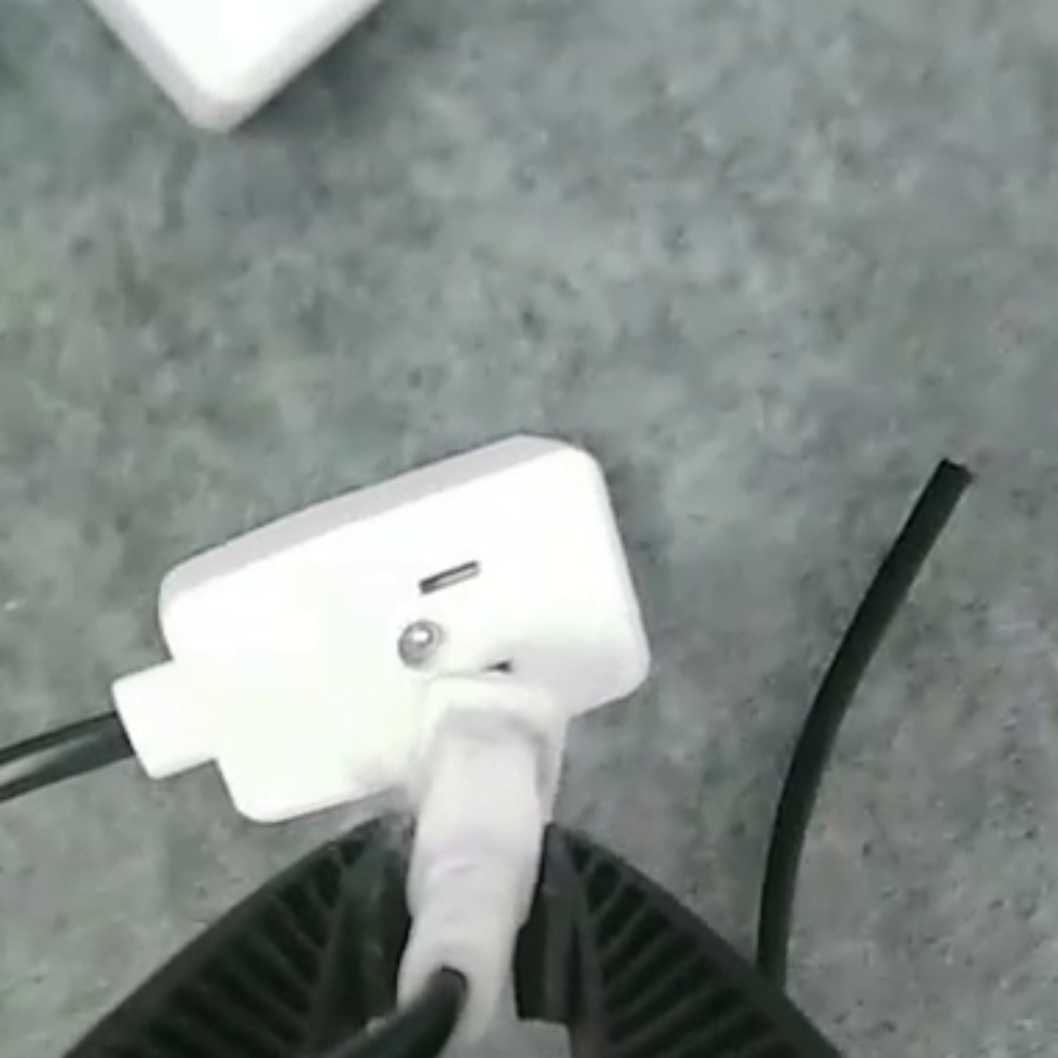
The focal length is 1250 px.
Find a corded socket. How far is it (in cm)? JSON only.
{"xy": [312, 631], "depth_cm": 13.4}
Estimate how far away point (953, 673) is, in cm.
18.1
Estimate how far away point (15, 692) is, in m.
0.141
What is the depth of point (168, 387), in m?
0.139
